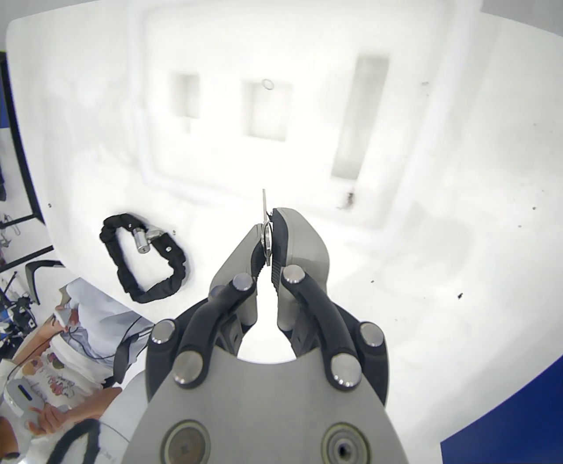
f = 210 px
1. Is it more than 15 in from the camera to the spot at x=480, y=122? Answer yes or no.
no
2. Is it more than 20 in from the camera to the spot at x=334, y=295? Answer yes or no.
no
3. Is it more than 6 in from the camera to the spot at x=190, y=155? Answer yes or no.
yes
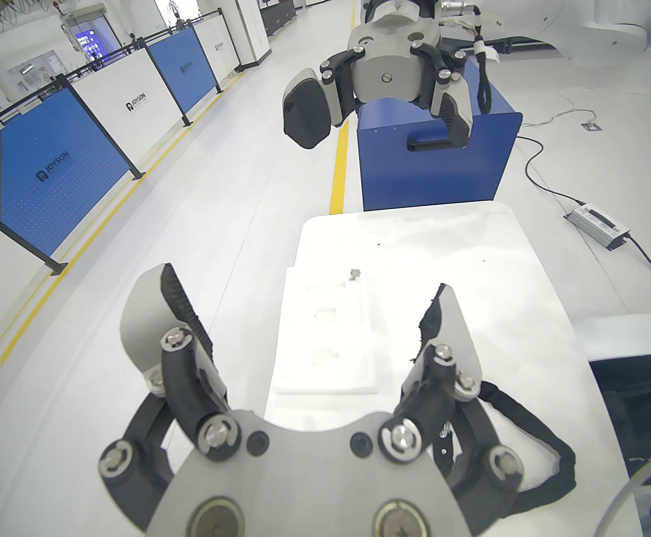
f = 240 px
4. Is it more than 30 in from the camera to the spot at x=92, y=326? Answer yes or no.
yes
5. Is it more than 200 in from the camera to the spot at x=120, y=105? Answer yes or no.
no
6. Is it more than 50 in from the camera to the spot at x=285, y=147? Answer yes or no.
yes
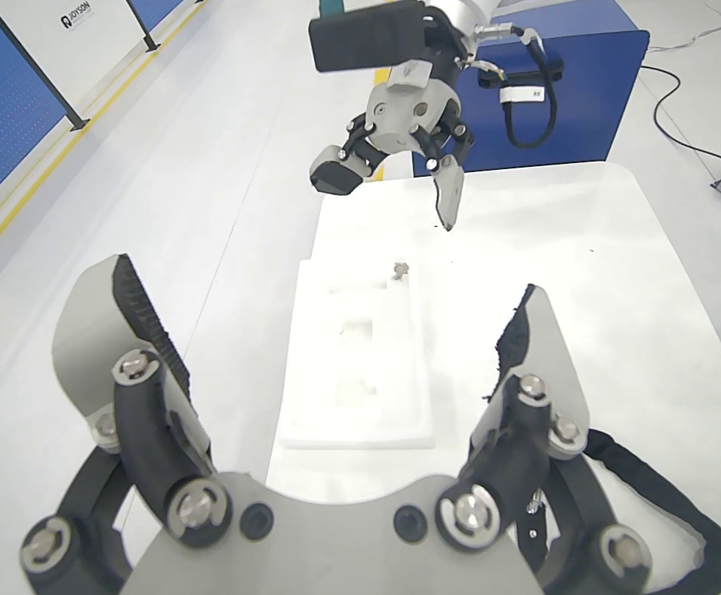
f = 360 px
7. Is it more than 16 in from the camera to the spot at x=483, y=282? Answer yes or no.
yes
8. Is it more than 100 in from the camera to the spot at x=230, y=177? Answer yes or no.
no
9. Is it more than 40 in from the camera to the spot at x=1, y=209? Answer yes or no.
yes
